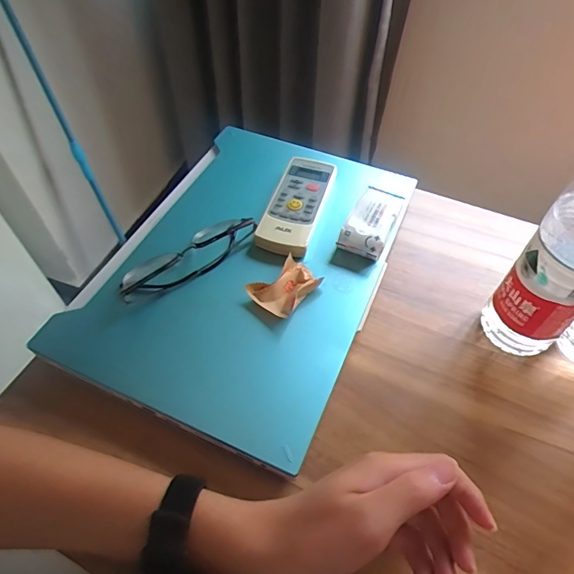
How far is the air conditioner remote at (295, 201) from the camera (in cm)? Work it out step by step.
Edge pixels: (312, 159), (275, 253)
True span ≈ 10.9 cm
Span in pixels = √((312 - 275)² + (253 - 159)²) = 101 px
Focal length ≈ 430 px
Distance = focal length × true span / span in pixels = 430 × 10.9 / 101 = 46.4 cm
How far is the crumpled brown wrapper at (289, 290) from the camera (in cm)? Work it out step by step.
Edge pixels: (304, 265), (261, 307)
True span ≈ 5.6 cm
Span in pixels = √((304 - 261)² + (307 - 265)²) = 60 px
Distance = focal length × true span / span in pixels = 430 × 5.6 / 60 = 40.1 cm
